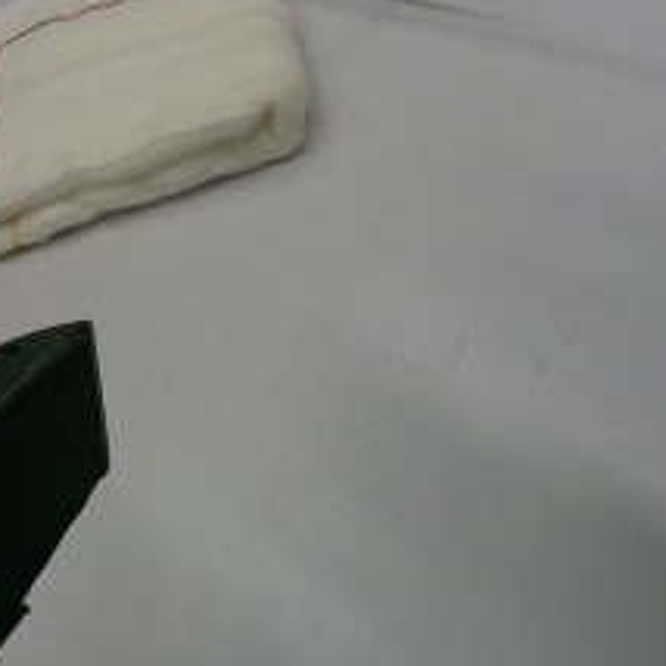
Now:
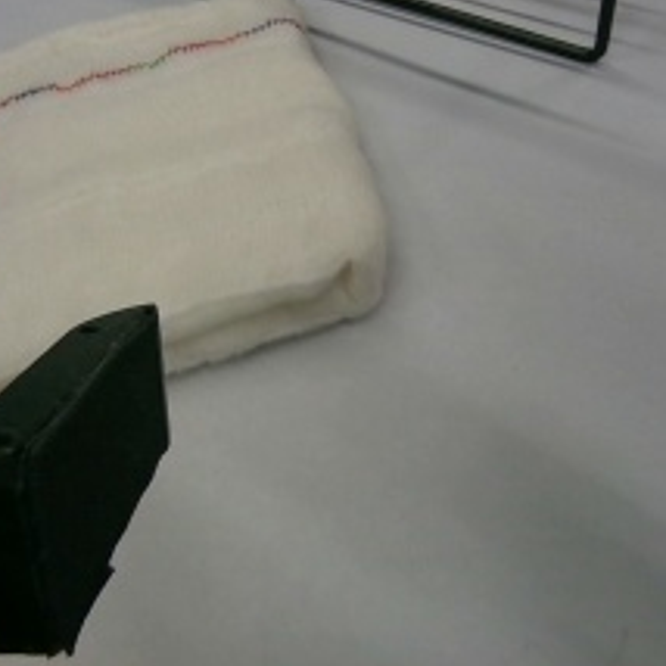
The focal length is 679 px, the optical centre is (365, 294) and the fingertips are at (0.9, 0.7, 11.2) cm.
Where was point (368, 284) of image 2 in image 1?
[289, 125]
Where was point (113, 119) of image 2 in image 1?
[103, 33]
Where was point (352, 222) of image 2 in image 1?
[274, 75]
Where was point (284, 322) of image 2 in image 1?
[224, 159]
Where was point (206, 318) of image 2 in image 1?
[160, 152]
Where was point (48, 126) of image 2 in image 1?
[52, 43]
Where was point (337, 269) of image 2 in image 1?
[261, 108]
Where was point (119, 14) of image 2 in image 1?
out of view
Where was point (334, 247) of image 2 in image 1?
[258, 91]
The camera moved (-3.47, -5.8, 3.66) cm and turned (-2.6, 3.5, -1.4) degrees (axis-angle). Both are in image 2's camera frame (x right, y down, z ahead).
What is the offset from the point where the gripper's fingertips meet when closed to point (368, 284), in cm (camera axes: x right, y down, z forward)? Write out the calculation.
Same point in image 1: (289, 125)
Lens distortion: small
Corrected for the turn = (289, 125) rotated by (2.6, -3.5, 1.4) degrees = (250, 88)
Shift in y = 88 − 284 = -196 px
Pixels from centre = 88 − 294 = -206 px
Depth = (focal length × move down − pixels from centre × move ahead) ÷ shift = (679 × (-5.8) − (-206) × 3.66) ÷ (-196) = (-3938.2 − (-753.96)) ÷ (-196) = -3184.24 ÷ (-196) = 16.2 cm
Right of the camera = (x − centre x) × depth ÷ focal length = (368 − 365) × 16.2 ÷ 679 = 0.1 cm
Down from the camera = (y − centre y) × depth ÷ focal length = (284 − 294) × 16.2 ÷ 679 = -0.2 cm
Offset = (right, down, depth) − fingertips = (0.1, -0.2, 16.2) − (0.9, 0.7, 11.2) = (-0.8, -0.9, 5.0) cm
Between the fingers? no
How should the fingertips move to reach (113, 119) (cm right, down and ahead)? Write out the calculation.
Same point in image 1: (103, 33)
Lens distortion: small
Corrected for the turn = (103, 33) rotated by (2.6, -3.5, 1.4) degrees = (56, -18)
Shift in y = -18 − 119 = -137 px
Pixels from centre = -18 − 294 = -312 px
Depth = (focal length × move down − pixels from centre × move ahead) ÷ shift = (679 × (-5.8) − (-312) × 3.66) ÷ (-137) = (-3938.2 − (-1141.92)) ÷ (-137) = -2796.28 ÷ (-137) = 20.4 cm
Right of the camera = (x − centre x) × depth ÷ focal length = (113 − 365) × 20.4 ÷ 679 = -7.6 cm
Down from the camera = (y − centre y) × depth ÷ focal length = (119 − 294) × 20.4 ÷ 679 = -5.3 cm
Offset = (right, down, depth) − fingertips = (-7.6, -5.3, 20.4) − (0.9, 0.7, 11.2) = (-8.5, -6.0, 9.2) cm
Between the fingers? no
